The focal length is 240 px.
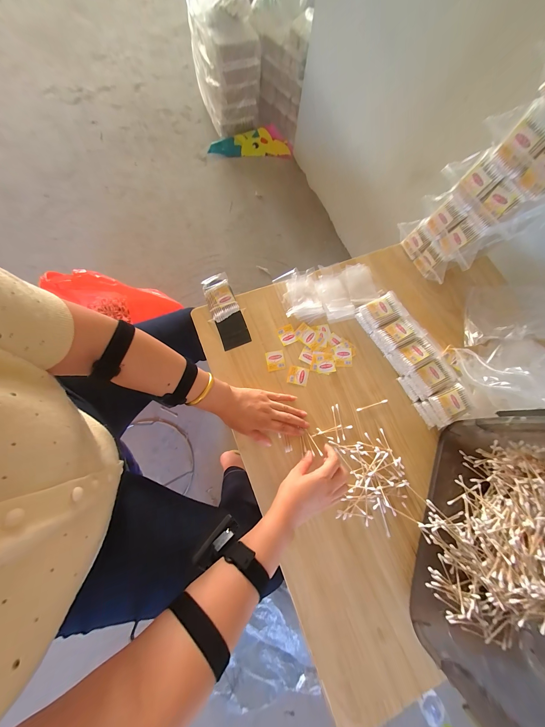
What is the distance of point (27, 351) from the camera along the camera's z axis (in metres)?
0.208

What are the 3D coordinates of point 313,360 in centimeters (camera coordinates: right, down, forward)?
(9.0, -0.6, 52.9)

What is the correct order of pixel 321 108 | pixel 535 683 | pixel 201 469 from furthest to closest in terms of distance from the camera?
pixel 321 108 → pixel 201 469 → pixel 535 683

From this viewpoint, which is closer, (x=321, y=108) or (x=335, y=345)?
(x=335, y=345)

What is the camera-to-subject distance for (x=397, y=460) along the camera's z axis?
473 millimetres

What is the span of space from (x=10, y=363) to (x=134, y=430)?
81.1cm

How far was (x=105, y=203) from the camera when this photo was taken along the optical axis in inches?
49.29

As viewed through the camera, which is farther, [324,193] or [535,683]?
[324,193]

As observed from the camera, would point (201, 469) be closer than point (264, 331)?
No

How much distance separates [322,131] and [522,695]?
1825mm

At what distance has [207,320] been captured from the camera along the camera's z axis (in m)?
0.541

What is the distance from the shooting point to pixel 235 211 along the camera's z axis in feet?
4.023

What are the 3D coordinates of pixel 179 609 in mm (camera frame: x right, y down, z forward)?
(-105, 276, 270)

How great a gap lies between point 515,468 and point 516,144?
0.534 meters

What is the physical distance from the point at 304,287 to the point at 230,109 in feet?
4.316

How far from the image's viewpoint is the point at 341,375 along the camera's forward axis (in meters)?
0.523

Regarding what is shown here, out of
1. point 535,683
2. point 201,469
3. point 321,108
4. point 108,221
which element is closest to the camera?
point 535,683

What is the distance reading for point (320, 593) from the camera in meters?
0.403

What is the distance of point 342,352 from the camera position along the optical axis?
0.537m

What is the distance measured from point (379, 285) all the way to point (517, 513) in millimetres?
508

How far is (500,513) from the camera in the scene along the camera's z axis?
1.377 ft

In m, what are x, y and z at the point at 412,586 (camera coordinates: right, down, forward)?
(0.245, 0.390, 0.419)

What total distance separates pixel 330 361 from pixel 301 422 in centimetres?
15.3
